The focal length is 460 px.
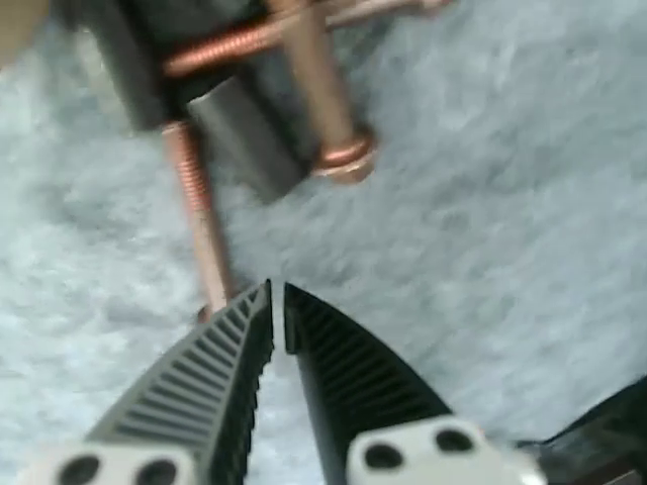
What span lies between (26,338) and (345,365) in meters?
0.132

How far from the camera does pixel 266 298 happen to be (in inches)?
4.82

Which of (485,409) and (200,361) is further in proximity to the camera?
(485,409)

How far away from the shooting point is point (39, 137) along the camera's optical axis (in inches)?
4.86

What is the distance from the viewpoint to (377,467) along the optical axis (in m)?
0.073

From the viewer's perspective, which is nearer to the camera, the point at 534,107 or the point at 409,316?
the point at 534,107

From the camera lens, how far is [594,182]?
0.132 meters

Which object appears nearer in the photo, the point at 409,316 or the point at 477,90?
the point at 477,90

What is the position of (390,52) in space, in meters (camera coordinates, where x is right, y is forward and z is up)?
(0.018, 0.110, 0.046)

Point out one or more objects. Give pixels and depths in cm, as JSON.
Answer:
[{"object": "threaded bolt", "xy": [198, 216], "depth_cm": 13.4}]

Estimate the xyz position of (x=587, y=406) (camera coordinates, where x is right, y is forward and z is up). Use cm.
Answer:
(11.9, 20.1, -7.2)

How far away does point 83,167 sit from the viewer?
12.9 cm

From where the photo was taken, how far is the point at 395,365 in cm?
9.7

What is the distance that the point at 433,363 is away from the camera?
0.181 meters

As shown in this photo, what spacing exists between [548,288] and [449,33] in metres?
0.095

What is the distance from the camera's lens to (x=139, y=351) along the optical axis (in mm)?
173

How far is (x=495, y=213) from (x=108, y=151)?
0.113 m

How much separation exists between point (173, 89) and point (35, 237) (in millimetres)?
69
